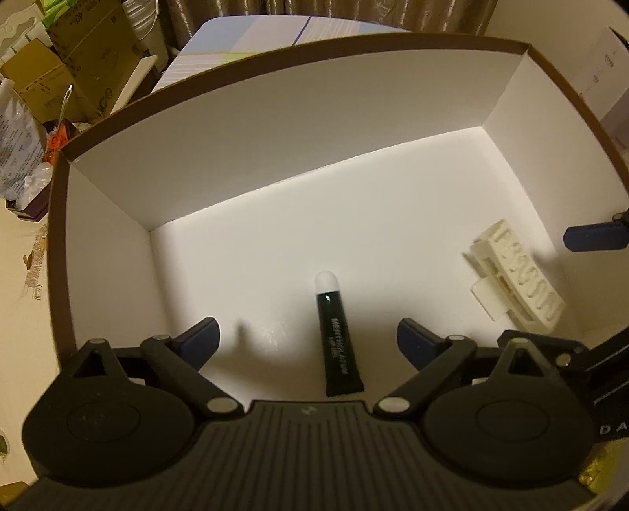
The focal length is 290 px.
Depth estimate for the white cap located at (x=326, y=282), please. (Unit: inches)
7.6 inches

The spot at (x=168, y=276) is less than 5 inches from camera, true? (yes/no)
no

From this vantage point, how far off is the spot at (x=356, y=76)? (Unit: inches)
6.1 inches

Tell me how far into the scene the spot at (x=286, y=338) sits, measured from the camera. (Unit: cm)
18.4 centimetres

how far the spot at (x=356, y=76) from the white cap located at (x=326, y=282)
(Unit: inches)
5.3 inches

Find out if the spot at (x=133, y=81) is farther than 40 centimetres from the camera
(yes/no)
yes

